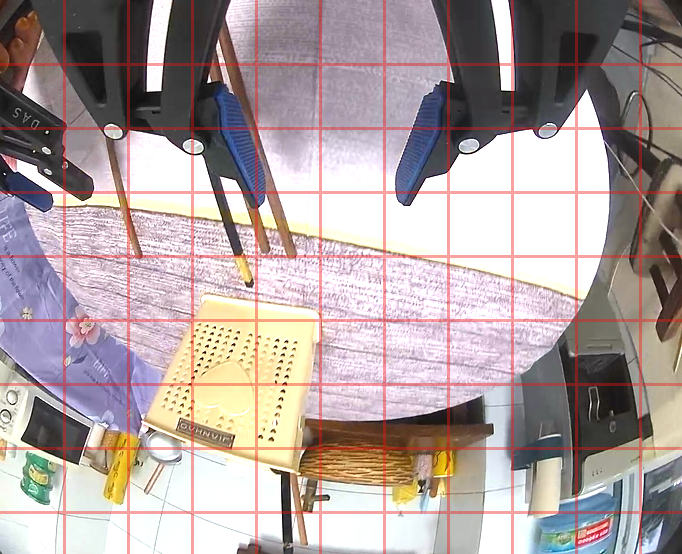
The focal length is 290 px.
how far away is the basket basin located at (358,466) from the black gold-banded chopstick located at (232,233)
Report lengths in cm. 73.2cm
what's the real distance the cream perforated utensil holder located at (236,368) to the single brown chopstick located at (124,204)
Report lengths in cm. 18.2cm
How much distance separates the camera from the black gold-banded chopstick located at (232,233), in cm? 21.2cm
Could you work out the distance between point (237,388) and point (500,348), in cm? 28.7cm
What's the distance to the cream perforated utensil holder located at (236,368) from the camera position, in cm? 23.0cm
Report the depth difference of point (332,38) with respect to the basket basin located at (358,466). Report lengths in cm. -55.9cm
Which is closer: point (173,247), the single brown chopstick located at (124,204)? the single brown chopstick located at (124,204)
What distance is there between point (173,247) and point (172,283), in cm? 6.3cm
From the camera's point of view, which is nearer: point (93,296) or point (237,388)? point (237,388)
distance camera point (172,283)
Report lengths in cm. 28.1cm
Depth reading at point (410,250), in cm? 20.9cm
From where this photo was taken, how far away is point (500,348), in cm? 29.6cm
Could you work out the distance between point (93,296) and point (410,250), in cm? 48.0cm
